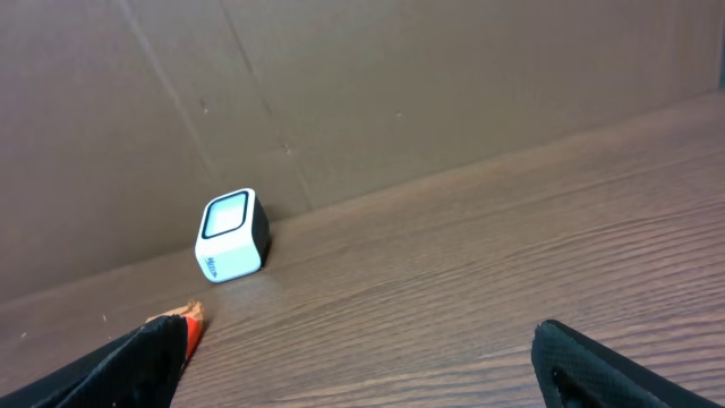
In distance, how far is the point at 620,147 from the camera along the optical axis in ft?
1.66

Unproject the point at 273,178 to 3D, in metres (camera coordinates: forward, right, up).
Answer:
(0.647, -0.151, 0.042)

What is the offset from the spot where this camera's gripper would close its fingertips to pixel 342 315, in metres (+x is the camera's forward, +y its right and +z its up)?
(0.296, -0.017, -0.086)

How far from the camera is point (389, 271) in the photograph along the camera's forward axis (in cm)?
43.3

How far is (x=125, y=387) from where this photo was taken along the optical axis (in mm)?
73

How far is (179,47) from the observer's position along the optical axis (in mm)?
559

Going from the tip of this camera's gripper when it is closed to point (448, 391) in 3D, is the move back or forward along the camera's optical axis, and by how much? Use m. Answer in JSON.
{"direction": "forward", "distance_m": 0.182}

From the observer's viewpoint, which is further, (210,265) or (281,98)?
(281,98)

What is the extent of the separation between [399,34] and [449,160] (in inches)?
8.43

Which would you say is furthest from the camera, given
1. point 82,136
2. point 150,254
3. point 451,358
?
point 150,254

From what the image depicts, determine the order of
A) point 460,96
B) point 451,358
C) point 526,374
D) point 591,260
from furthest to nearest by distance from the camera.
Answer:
point 460,96, point 591,260, point 451,358, point 526,374

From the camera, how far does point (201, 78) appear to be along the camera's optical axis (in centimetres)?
57.8

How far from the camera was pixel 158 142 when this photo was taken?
629mm

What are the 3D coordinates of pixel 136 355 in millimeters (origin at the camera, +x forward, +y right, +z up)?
(76, -46, -32)

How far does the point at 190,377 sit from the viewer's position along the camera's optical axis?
0.38 m

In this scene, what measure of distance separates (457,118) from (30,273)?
0.92 m

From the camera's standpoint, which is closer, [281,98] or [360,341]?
[360,341]

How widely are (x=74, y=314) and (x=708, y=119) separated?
39.76 inches

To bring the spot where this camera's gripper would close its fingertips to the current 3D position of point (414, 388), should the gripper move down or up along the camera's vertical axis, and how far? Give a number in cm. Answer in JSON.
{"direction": "down", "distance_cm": 11.1}

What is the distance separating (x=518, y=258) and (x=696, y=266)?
5.44 inches

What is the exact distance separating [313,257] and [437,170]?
0.26 m

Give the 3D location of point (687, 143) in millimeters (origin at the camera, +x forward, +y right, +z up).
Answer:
(463, 417, 75)

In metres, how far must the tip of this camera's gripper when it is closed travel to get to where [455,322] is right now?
0.26

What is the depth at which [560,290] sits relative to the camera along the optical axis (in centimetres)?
32.5

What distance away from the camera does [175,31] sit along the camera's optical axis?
0.55 m

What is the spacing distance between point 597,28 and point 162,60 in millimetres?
651

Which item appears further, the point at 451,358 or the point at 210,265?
the point at 210,265
